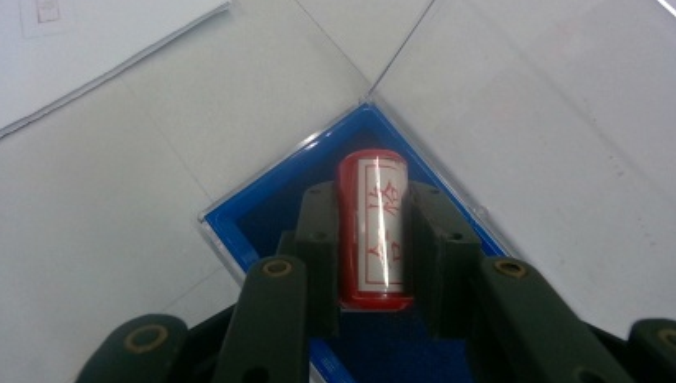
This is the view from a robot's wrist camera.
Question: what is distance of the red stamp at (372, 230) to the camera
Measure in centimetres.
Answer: 9.4

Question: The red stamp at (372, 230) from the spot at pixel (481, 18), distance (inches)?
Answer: 6.1

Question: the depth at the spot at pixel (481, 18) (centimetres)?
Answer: 19.0

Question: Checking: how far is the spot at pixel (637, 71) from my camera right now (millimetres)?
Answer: 190

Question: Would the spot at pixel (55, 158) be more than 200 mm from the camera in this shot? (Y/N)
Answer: N

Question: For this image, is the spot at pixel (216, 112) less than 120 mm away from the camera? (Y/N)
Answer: N

